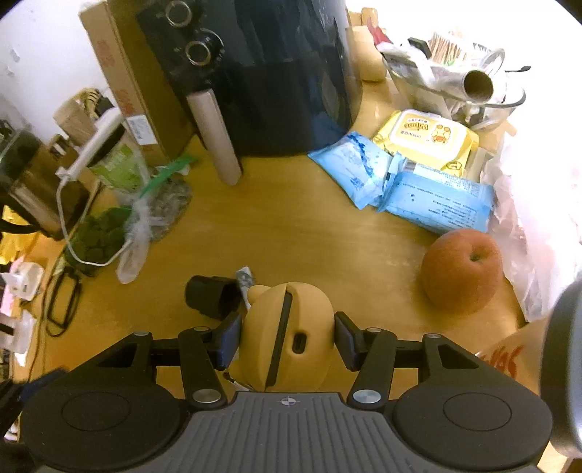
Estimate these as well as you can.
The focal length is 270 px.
Give me the depth of the spot at pixel (187, 151). In centimetres, please. Digits only. 45.0
How far away does the spot at pixel (90, 317) sit from the point where this was shot (centimetres)? Digits only. 33.3
What's the depth to the small yellow bear-shaped case seen at (287, 335) (centimetres)? Digits only. 12.2
Which is further off, the apple seen at (462, 271) or the wooden table seen at (276, 226)? wooden table
Am I right that the spot at pixel (173, 125) is closer to the camera than the spot at pixel (205, 247), or not? Return a boolean. false
